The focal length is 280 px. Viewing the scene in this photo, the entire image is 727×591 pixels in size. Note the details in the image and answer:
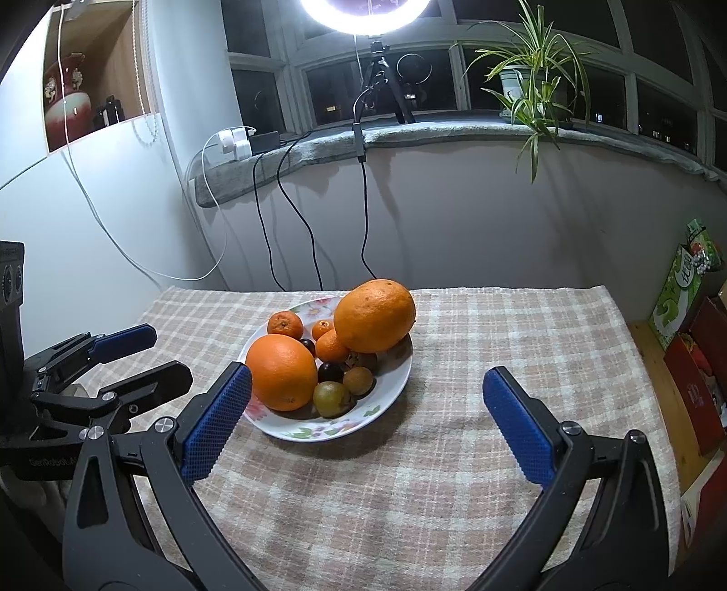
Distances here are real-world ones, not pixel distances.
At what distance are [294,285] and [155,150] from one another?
19.12 inches

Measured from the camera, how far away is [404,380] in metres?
0.219

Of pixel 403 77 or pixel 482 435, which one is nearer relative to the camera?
pixel 482 435

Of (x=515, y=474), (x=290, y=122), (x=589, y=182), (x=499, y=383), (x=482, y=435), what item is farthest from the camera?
(x=290, y=122)

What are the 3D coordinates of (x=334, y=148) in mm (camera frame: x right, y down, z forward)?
(-54, -240, 440)

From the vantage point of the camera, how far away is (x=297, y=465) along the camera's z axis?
7.71 inches

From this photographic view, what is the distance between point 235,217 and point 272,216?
0.344 feet

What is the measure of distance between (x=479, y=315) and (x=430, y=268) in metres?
0.250

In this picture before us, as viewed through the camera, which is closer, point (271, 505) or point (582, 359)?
point (271, 505)

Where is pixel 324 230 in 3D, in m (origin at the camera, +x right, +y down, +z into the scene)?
(-0.083, -0.114, 0.552)

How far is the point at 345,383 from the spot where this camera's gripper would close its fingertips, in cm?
12.2

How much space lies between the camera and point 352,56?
2.859 feet

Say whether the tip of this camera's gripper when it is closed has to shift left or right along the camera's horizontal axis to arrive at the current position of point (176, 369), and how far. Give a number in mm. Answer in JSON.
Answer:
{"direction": "left", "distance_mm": 98}

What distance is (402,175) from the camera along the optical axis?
1.481 ft

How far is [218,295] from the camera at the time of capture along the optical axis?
446 mm

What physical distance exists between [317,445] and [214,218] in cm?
58.2

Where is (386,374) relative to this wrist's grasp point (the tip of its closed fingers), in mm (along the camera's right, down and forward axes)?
(18, 42, 114)

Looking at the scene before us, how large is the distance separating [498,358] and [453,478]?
13.2cm

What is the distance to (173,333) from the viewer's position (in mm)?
378

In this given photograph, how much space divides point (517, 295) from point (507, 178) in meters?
0.218

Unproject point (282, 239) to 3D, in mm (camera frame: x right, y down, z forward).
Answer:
(-181, -103, 587)

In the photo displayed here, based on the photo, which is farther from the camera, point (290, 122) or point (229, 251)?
point (290, 122)

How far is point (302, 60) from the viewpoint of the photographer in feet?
2.950

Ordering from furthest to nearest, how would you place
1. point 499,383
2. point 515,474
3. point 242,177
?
point 242,177
point 515,474
point 499,383

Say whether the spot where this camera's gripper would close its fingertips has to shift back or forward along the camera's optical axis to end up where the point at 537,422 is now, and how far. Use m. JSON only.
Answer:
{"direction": "back", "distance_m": 0.062}

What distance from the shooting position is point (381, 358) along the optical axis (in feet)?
0.867

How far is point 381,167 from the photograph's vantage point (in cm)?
45.0
